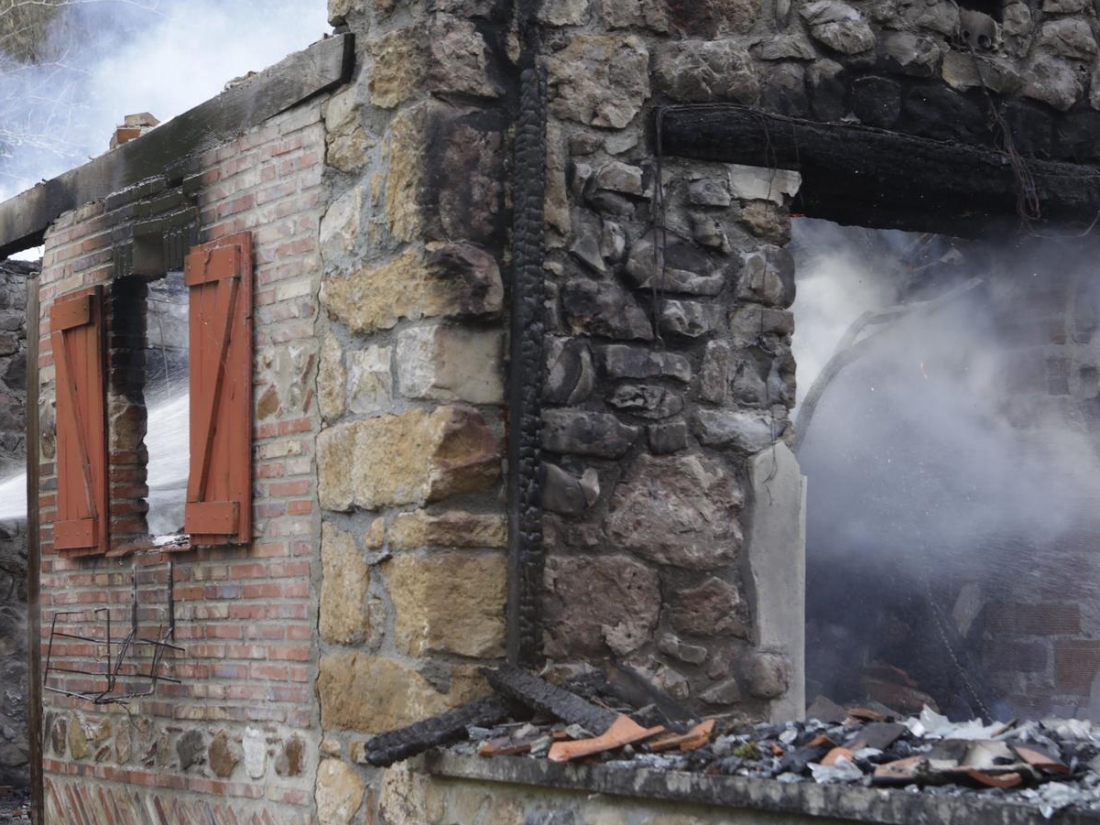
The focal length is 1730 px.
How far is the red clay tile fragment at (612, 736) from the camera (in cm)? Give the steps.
Edge pixels: (558, 761), (660, 725)
True size ≈ 28.4 cm
Apparent size = √((660 − 558)² + (761 − 725)²) = 108 px
Depth = focal length × true size ÷ apparent size = 1730 × 28.4 ÷ 108 = 454.9 cm
